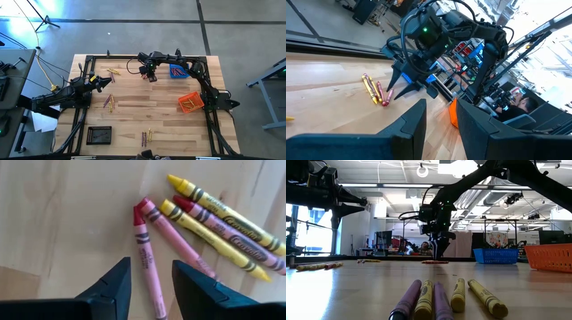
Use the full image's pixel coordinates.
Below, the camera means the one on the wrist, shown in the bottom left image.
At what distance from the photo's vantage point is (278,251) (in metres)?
0.118

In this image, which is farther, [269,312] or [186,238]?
[186,238]

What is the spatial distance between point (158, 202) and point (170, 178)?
0.054 feet

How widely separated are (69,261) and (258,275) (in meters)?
0.129

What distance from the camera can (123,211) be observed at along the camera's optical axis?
0.118m

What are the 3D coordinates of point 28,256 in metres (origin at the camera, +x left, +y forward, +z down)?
(0.080, 0.122, 0.011)

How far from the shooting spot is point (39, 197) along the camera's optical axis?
11.5 cm

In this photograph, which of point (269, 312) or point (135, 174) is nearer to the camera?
point (269, 312)

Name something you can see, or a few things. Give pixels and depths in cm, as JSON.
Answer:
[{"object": "red crayon", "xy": [147, 268], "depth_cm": 12.0}]

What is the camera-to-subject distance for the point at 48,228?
11.9cm

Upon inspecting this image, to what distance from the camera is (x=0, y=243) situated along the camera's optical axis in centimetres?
12.0

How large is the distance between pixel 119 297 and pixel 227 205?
0.094m

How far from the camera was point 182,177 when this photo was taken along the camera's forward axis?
114 millimetres

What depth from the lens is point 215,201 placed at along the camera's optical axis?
111 millimetres

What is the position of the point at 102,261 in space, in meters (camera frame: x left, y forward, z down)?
(0.028, 0.124, 0.015)

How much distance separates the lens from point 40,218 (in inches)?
4.64

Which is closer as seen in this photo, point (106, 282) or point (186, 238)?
point (106, 282)

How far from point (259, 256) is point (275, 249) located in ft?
0.037
